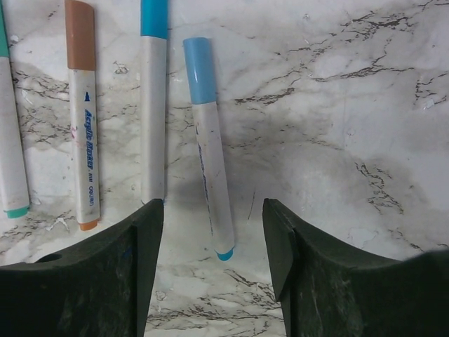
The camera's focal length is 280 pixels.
<question>The small blue pen cap at <197, 47>, length end to end?
a. 0.017 meters
b. 0.031 meters</question>
<answer>b</answer>
<question>How much jaw opening does the small blue pen cap at <197, 47> require?
a. 0.023 meters
b. 0.013 meters</question>
<answer>b</answer>
